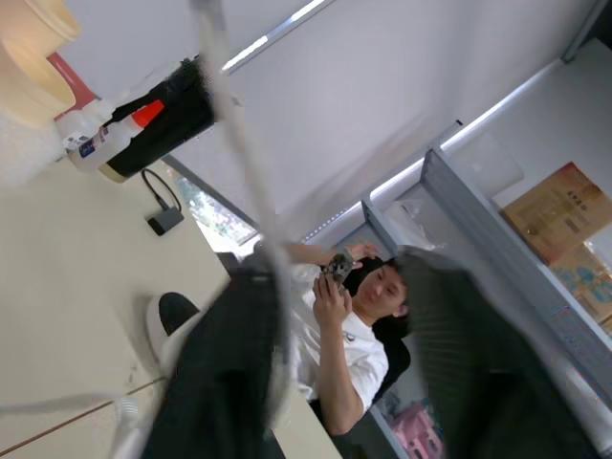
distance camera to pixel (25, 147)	244 mm.
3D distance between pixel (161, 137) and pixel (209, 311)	428 mm.
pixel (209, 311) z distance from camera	76 mm.
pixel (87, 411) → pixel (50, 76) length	226 mm.
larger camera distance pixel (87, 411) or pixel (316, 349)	Pixel (316, 349).
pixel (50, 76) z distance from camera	260 mm.
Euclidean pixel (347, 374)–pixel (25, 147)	832 mm.
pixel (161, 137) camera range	453 mm.
